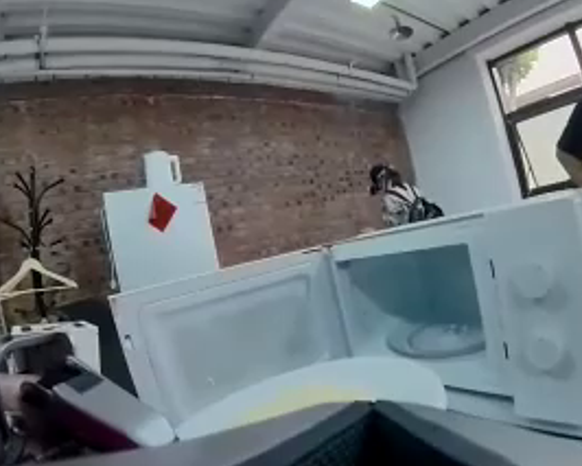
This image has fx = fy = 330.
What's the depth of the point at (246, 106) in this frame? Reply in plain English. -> The scene depth at the point at (246, 106) is 257 cm.
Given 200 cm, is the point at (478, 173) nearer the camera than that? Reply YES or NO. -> NO
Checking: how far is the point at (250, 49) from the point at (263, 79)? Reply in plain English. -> A string stretched from the point at (250, 49) to the point at (263, 79) would measure 33 cm.
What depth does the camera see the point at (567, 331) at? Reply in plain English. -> Looking through the camera, the point at (567, 331) is about 22 cm away.
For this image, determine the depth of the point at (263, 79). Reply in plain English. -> The point at (263, 79) appears at a camera distance of 254 cm.
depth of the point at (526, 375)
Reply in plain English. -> The point at (526, 375) appears at a camera distance of 26 cm.
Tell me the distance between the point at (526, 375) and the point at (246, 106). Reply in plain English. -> Measured in 3D, the distance from the point at (526, 375) to the point at (246, 106) is 264 cm.
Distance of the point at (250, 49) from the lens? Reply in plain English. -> The z-distance from the camera to the point at (250, 49) is 223 cm.
